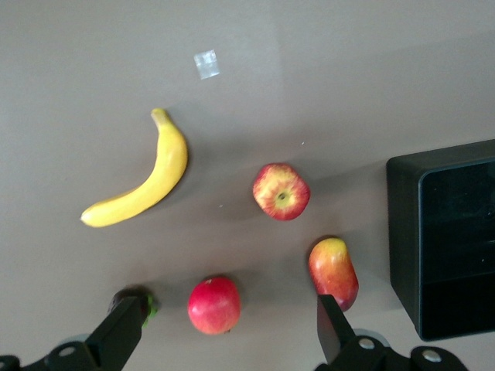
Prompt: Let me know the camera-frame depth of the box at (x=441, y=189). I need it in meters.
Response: 0.435

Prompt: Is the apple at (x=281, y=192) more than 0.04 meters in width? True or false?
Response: true

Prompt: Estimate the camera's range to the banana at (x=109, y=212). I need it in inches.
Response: 15.7

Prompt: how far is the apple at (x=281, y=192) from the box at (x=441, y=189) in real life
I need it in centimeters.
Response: 25.1

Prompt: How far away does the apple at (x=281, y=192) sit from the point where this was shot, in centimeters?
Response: 36.7

